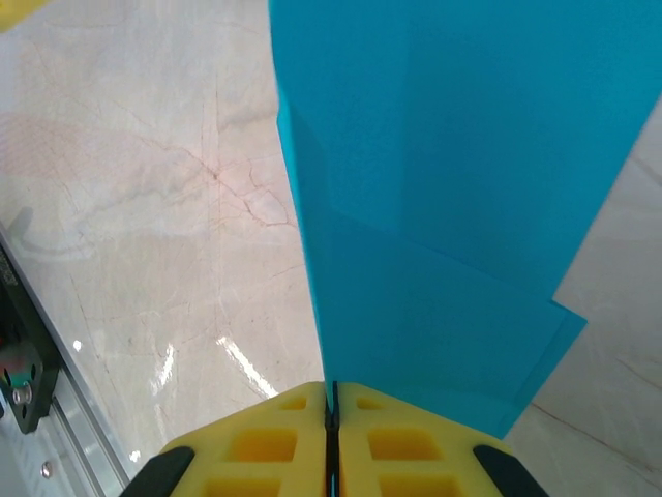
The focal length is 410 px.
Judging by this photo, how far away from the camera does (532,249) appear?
0.282 ft

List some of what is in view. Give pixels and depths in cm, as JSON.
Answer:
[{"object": "paper", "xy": [445, 177], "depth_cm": 9.5}]

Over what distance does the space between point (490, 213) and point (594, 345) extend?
34mm

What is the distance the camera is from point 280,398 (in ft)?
0.26

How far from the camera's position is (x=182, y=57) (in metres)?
0.16

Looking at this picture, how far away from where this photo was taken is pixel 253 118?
5.46 inches

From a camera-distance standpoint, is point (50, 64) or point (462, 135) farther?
point (50, 64)

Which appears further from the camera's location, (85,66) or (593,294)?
(85,66)

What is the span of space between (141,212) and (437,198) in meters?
0.14

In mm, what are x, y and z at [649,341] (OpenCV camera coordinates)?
(62, 17, 77)

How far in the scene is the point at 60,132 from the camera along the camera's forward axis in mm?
237

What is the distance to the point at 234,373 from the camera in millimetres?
150

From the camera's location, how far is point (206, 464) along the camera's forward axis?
0.06m

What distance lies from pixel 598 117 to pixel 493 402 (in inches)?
2.51

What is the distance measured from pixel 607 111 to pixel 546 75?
0.01 meters

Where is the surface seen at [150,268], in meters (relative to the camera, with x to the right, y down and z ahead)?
(-0.079, 0.008, 0.182)

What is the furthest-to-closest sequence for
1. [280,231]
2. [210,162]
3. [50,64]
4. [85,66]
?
[50,64]
[85,66]
[210,162]
[280,231]

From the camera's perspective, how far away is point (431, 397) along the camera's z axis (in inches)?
3.87
